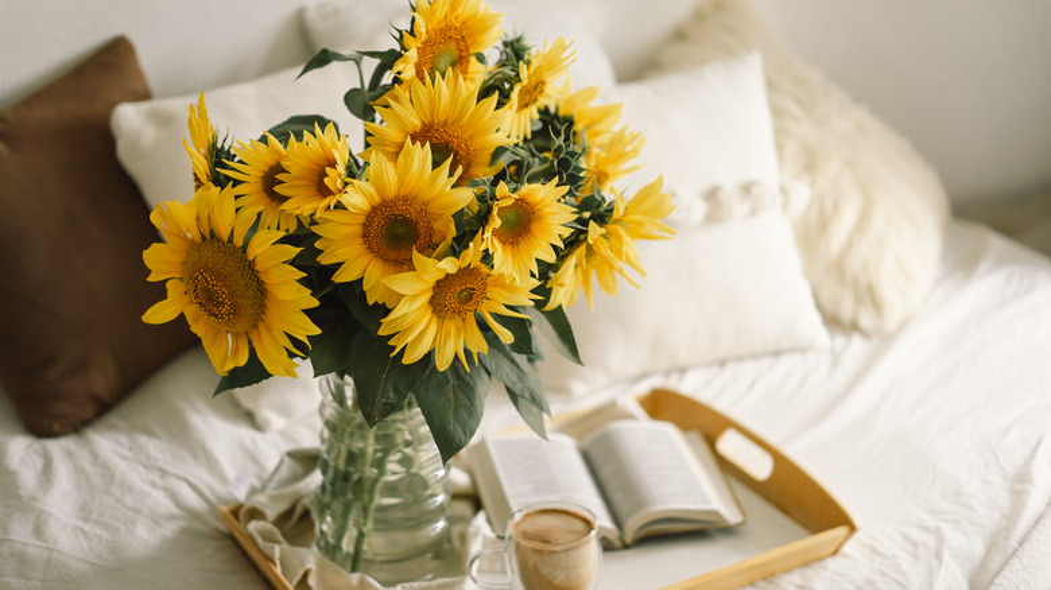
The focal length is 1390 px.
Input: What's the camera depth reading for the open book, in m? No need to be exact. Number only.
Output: 1.5
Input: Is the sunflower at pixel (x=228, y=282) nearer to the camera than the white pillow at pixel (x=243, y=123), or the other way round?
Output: sunflower
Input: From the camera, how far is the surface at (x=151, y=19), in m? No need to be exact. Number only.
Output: 1.7
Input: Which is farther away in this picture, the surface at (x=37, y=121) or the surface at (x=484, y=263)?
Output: surface at (x=37, y=121)
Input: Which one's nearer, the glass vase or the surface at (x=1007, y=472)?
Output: glass vase
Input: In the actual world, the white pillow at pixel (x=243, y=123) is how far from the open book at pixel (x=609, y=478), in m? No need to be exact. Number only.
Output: 0.6
